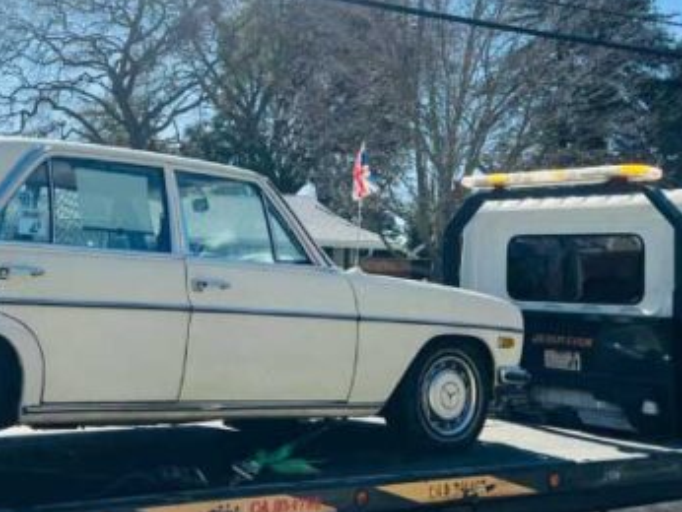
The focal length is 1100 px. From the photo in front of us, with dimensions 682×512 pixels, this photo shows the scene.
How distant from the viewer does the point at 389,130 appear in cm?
2254

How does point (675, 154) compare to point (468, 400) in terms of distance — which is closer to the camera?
point (468, 400)

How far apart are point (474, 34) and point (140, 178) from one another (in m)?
15.9

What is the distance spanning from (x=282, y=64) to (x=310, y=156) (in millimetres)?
3275

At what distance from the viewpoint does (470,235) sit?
8.30m

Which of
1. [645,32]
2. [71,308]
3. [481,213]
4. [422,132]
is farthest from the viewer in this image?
[645,32]

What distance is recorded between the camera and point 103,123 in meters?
35.3

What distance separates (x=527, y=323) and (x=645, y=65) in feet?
76.7

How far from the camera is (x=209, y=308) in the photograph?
15.9 feet

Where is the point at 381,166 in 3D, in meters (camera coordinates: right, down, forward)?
(0.90, -2.05, 25.14)

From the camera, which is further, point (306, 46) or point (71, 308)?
point (306, 46)

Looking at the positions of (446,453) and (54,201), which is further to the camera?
(446,453)

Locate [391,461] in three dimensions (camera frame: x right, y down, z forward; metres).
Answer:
(0.24, 1.00, 5.52)

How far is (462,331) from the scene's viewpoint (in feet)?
19.6

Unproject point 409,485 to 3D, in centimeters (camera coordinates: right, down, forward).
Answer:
(29, 102, 505)

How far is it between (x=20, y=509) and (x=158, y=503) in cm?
56

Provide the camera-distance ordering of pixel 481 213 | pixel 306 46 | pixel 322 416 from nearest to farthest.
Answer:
pixel 322 416, pixel 481 213, pixel 306 46

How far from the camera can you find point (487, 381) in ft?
20.2

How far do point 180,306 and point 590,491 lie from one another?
267cm

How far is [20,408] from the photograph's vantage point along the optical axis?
169 inches

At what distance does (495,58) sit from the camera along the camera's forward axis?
20.4 meters

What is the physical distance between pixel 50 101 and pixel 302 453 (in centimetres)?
3043

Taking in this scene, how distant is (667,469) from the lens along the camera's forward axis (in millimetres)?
6413
